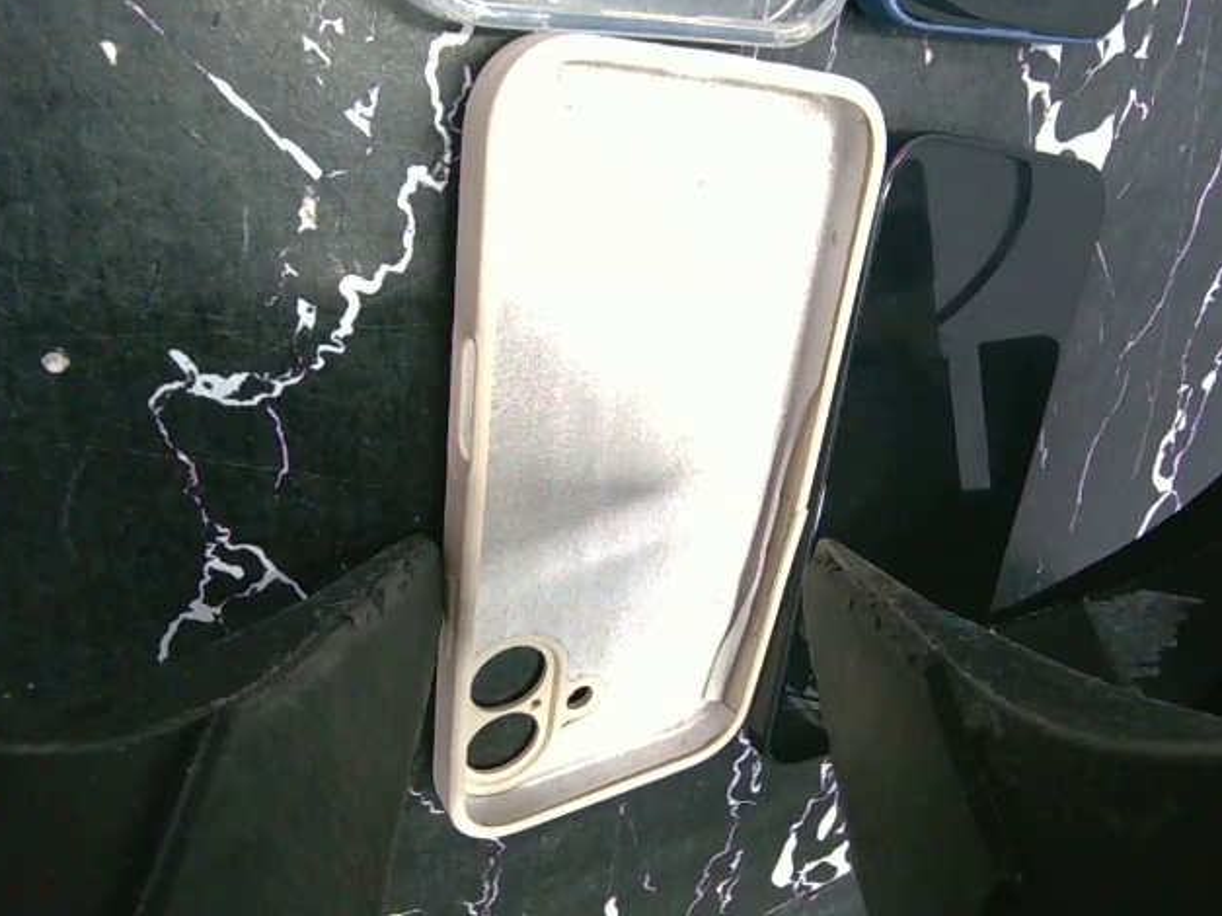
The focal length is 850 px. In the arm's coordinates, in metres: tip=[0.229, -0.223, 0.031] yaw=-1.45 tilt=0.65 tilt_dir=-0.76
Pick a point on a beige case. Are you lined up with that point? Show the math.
Beige case: at (673, 174)
Spot straight below the gripper: (585, 523)
Error right in the picture ≈ 0.017 m
Error up in the picture ≈ 0.062 m
Picture right, in the arm's axes = (cos(yaw), sin(yaw)) = (cos(-1.45), sin(-1.45)) = (0.121, -0.993)
Picture up, in the arm's axes = (-sin(yaw), cos(yaw)) = (0.993, 0.121)
Move = error right × picture right + error up × picture up = 0.017 × (0.121, -0.993) + 0.062 × (0.993, 0.121) = (0.064, -0.009) m
Goal = tip + move = (0.229, -0.223) + (0.064, -0.009) = (0.293, -0.232) m
Length of the move = √(0.064² + (-0.009)²) = 0.065 m
Lined up (within 0.02 m)? 0.065 ≥ 0.02, so no
